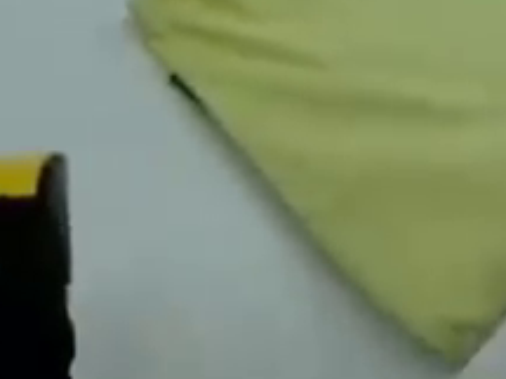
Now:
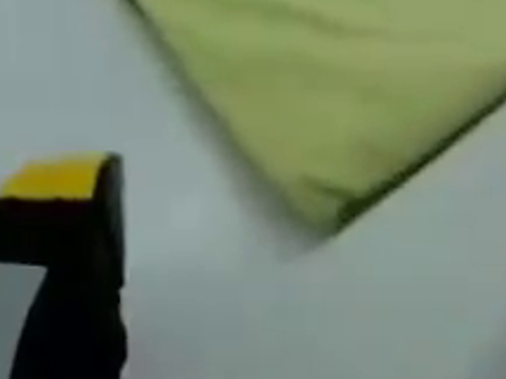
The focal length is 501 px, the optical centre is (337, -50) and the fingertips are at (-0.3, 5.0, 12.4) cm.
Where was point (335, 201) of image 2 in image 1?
[470, 336]
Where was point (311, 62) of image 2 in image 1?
[419, 166]
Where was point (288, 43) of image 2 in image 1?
[384, 141]
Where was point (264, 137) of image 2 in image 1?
[390, 275]
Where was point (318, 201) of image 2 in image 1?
[456, 339]
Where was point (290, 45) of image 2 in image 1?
[387, 144]
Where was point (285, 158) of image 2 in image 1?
[420, 299]
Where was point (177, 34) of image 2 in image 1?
[259, 146]
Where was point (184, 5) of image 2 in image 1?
[260, 106]
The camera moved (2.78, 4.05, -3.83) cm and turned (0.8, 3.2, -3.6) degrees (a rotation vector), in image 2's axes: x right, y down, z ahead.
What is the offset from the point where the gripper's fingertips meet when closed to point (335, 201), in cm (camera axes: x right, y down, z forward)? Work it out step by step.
Match in image 1: (470, 336)
Lens distortion: too large to triangulate
Depth by eye ~ 16.2 cm
Right of the camera ~ -0.1 cm
Down from the camera ~ 8.9 cm
Offset = (right, down, depth) - fingertips = (-0.1, 8.9, 16.2) - (-0.3, 5.0, 12.4) = (0.2, 3.9, 3.8) cm
Is that point where the fingertips would close? no
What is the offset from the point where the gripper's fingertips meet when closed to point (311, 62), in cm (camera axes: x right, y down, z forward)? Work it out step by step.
Match in image 1: (419, 166)
Lens distortion: too large to triangulate
Depth by eye ~ 22.8 cm
Right of the camera = (x - centre x) * depth / focal length = (311 - 337) * 22.8 / 501 = -1.2 cm
Down from the camera = (y - centre y) * depth / focal length = (62 - (-50)) * 22.8 / 501 = 5.1 cm
Offset = (right, down, depth) - fingertips = (-1.2, 5.1, 22.8) - (-0.3, 5.0, 12.4) = (-0.9, 0.1, 10.4) cm
Is that point where the fingertips would close? no
